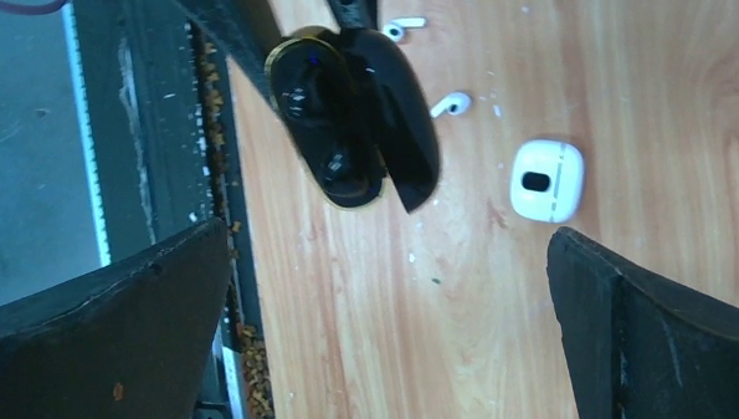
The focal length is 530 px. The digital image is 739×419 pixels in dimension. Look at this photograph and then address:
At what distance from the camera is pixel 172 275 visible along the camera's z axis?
0.12m

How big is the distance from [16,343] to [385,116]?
0.301 ft

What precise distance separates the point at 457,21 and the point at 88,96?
337 mm

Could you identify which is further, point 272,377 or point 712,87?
point 272,377

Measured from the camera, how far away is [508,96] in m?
0.36

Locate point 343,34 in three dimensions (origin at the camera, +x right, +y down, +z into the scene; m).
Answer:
(-0.007, -0.046, 0.137)

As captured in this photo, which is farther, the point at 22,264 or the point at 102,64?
the point at 22,264

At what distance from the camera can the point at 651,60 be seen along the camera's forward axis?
1.059 feet

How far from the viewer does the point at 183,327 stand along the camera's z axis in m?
0.12

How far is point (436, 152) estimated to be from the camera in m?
0.14

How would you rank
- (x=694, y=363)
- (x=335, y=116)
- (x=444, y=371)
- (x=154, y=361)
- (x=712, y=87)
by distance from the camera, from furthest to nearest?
(x=444, y=371), (x=712, y=87), (x=335, y=116), (x=154, y=361), (x=694, y=363)

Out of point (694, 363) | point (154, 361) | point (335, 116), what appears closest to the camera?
point (694, 363)

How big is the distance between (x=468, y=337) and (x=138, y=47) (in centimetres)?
36.3

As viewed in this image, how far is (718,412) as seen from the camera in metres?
0.07

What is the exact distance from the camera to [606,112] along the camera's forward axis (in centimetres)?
33.8

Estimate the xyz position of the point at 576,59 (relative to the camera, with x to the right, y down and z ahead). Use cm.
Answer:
(13.8, -10.0, 33.9)

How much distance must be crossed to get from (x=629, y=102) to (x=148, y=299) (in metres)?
0.32

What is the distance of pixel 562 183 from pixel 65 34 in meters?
0.45

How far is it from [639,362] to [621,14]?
0.30 meters

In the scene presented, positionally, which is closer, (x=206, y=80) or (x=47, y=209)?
(x=206, y=80)

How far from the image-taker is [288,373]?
46.2 centimetres

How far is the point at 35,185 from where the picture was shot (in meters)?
0.53

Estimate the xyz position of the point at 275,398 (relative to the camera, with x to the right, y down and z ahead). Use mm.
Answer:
(-79, 159, 471)
